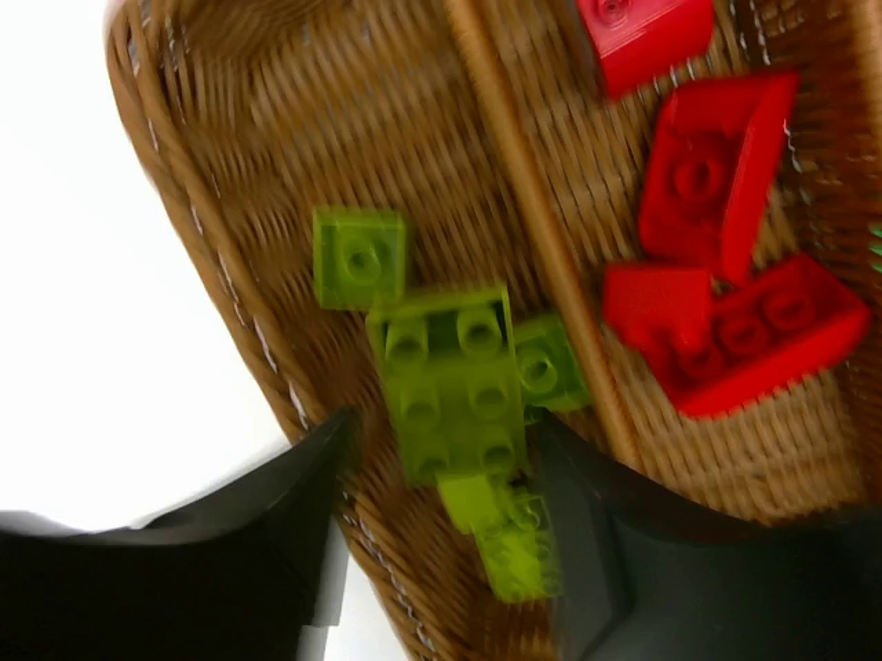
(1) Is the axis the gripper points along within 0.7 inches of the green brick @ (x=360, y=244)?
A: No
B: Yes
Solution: A
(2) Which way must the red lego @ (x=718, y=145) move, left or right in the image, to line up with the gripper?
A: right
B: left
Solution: B
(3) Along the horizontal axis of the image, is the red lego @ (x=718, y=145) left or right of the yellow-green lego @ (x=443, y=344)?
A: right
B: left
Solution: A
